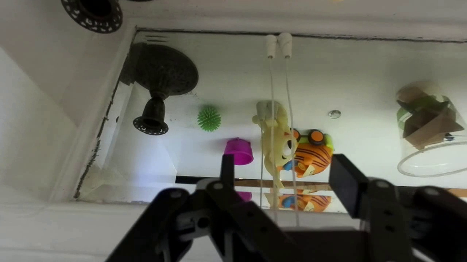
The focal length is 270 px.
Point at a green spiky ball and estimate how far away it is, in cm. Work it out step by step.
Pixel: (208, 118)
Opposite edges: (209, 104), (209, 131)
Apparent size = 131 - 104 = 27 px
Physical size ≈ 4.3 cm
Distance from the camera = focal length × physical size / apparent size = 270 × 4.3 / 27 = 43.0 cm
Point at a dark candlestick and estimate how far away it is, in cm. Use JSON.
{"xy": [168, 69], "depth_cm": 33.8}
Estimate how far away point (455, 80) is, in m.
0.34
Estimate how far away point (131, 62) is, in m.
0.28
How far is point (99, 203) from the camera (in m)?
0.19
